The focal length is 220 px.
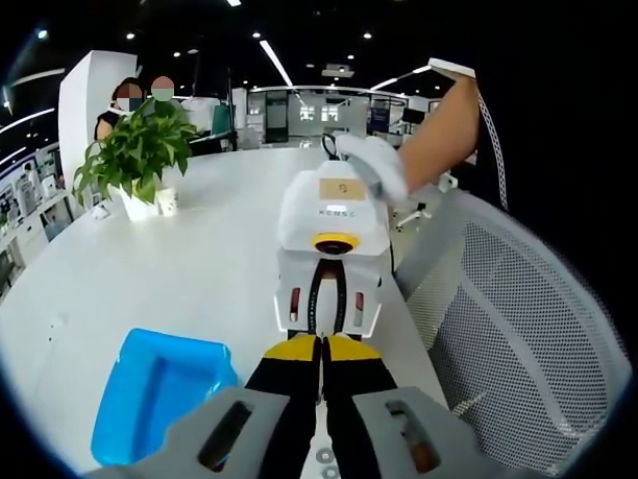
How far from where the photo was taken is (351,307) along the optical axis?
0.535ft

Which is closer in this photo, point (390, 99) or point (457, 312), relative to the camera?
point (457, 312)

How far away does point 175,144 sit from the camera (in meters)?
0.424

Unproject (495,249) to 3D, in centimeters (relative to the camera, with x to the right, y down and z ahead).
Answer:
(20.9, 1.3, 19.9)

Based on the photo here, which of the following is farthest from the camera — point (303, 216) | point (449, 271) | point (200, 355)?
point (449, 271)

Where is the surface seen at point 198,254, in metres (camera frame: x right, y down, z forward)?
(-0.223, 0.028, 0.364)

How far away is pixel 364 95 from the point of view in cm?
478.0

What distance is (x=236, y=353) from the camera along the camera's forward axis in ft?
0.678

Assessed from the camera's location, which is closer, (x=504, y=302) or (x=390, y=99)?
(x=504, y=302)

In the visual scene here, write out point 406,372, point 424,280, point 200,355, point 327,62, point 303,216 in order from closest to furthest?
point 303,216 < point 200,355 < point 406,372 < point 424,280 < point 327,62

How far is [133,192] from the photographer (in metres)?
0.387

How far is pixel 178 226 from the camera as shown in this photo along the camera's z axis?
45.4 cm

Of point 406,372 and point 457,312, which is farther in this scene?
point 457,312

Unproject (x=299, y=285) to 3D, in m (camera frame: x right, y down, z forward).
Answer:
(-0.015, 0.036, 0.170)

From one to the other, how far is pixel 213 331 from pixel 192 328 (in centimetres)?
3.0

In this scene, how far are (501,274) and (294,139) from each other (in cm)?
555.2

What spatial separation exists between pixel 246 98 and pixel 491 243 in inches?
234.50

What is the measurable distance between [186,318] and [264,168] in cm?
83.1

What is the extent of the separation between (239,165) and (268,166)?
17.4 centimetres

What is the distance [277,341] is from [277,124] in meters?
5.747

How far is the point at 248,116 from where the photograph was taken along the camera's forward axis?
478.4 cm

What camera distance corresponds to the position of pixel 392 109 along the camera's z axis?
4881 millimetres

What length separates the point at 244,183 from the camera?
746mm
